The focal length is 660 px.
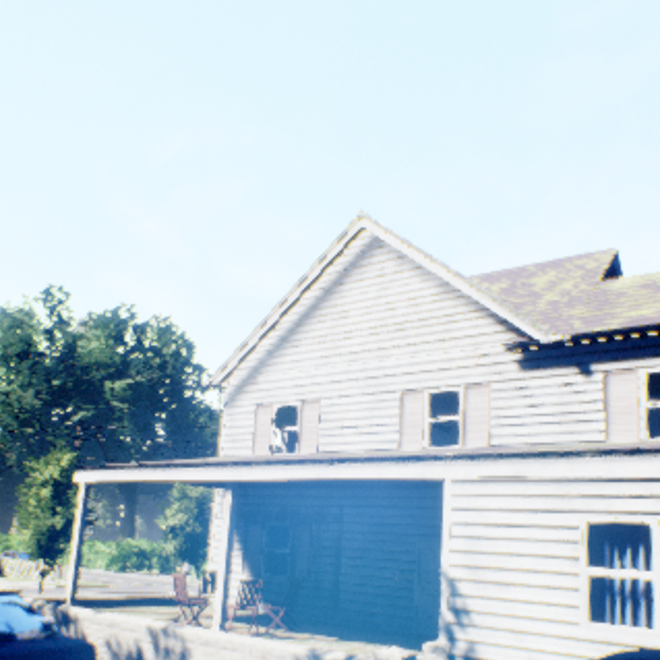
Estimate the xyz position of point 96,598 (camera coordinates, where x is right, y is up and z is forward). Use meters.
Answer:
(-5.94, -6.83, 15.78)

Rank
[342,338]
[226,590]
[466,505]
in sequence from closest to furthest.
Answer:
[466,505] < [226,590] < [342,338]

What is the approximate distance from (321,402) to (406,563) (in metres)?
5.23

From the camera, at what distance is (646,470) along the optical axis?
900 cm

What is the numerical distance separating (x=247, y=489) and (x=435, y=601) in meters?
6.76

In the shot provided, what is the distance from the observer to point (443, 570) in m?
10.1

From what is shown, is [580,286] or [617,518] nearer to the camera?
[617,518]

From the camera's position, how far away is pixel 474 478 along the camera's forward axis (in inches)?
409

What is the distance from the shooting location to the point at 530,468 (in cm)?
989

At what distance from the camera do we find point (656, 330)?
14066mm

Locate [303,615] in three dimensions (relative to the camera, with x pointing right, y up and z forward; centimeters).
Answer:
(-73, -775, 1694)

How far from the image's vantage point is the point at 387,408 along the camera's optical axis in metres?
17.5

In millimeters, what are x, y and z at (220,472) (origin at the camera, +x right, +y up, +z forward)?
(-2289, -3006, 13392)

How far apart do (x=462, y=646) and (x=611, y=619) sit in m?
2.18

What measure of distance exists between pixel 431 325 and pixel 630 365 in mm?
4984

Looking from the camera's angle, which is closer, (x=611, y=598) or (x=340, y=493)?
(x=611, y=598)

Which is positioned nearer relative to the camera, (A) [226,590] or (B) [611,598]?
(B) [611,598]

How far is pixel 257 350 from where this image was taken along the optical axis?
20.9 m

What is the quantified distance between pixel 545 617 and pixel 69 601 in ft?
37.7

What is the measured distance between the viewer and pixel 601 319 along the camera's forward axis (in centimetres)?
1547

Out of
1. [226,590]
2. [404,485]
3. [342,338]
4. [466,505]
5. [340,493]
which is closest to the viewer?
[466,505]

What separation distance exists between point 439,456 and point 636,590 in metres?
3.42

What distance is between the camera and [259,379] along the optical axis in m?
20.4
